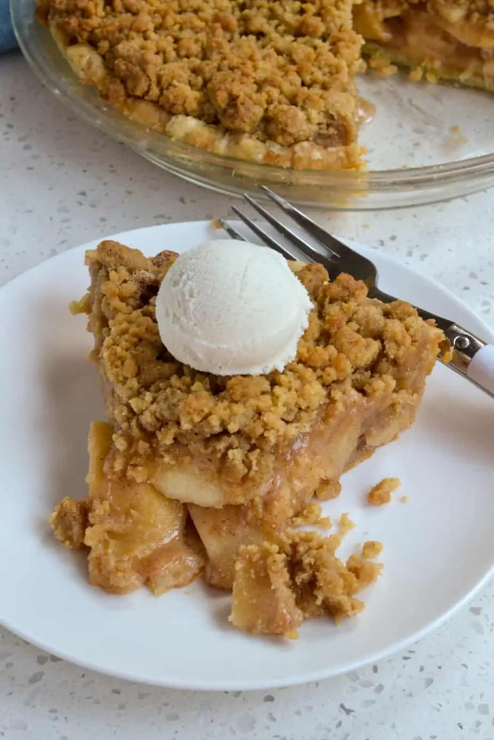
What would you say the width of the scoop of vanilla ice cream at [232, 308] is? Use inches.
1.9 in
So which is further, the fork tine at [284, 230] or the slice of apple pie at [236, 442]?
the fork tine
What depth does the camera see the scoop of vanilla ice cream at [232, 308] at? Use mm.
396 mm
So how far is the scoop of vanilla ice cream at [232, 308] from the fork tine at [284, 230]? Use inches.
4.3 in
